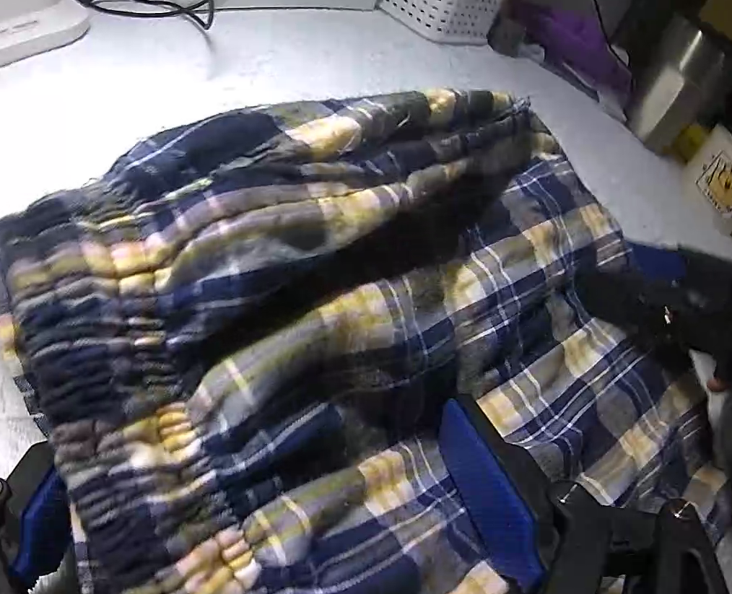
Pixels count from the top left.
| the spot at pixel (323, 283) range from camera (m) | 0.09 |
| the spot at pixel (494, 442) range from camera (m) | 0.09 |
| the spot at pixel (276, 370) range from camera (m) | 0.08 |
